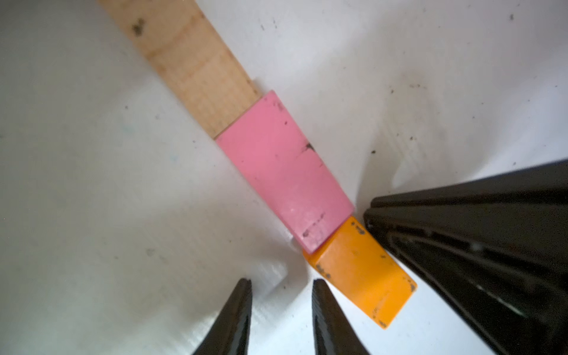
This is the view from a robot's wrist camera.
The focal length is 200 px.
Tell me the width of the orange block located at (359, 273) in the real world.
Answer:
2.8 centimeters
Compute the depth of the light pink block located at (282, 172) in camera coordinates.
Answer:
7.9 centimeters
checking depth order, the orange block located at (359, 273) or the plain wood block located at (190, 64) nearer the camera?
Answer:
The plain wood block
